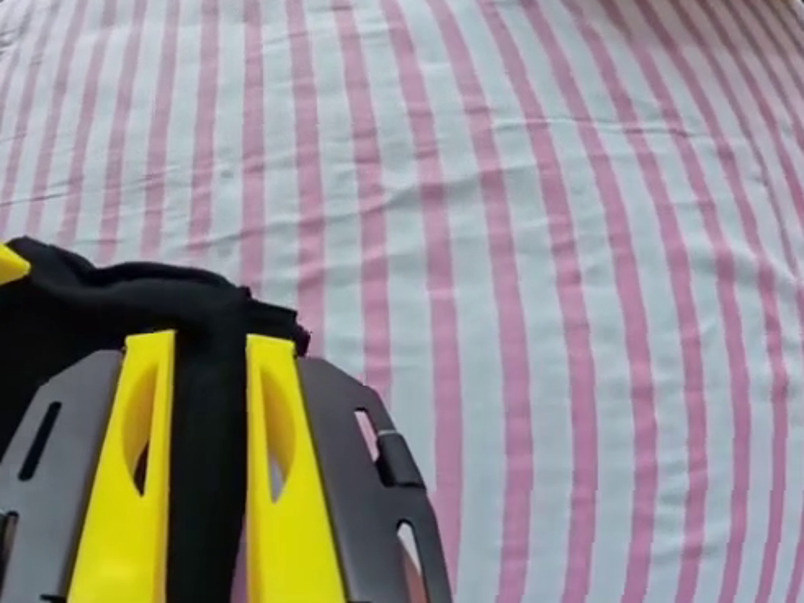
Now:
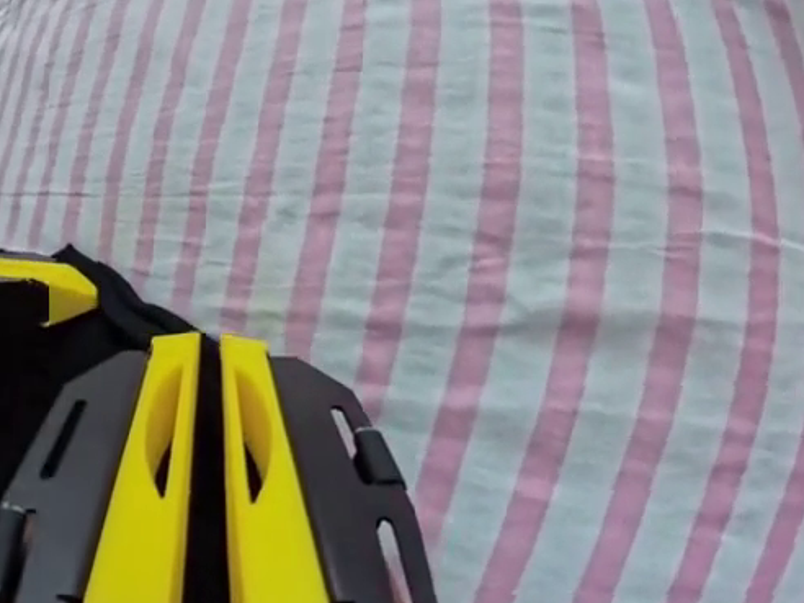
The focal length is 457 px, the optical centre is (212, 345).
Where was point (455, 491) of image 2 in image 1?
[387, 310]
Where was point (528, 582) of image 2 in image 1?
[461, 354]
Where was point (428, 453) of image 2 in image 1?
[361, 292]
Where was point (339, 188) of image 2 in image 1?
[260, 152]
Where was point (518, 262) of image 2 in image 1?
[384, 169]
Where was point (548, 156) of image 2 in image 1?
[389, 110]
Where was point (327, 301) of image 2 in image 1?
[266, 219]
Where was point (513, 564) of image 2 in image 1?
[446, 345]
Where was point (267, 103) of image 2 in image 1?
[199, 112]
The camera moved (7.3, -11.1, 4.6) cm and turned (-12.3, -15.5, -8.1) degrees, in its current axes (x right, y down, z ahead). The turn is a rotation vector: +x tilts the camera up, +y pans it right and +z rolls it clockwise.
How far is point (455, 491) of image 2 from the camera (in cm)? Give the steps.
In image 1: (387, 310)
Lens distortion: too large to triangulate
Depth ~ 16.6 cm
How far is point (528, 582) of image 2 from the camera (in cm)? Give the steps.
In image 1: (461, 354)
Lens distortion: too large to triangulate
Depth ~ 14.2 cm
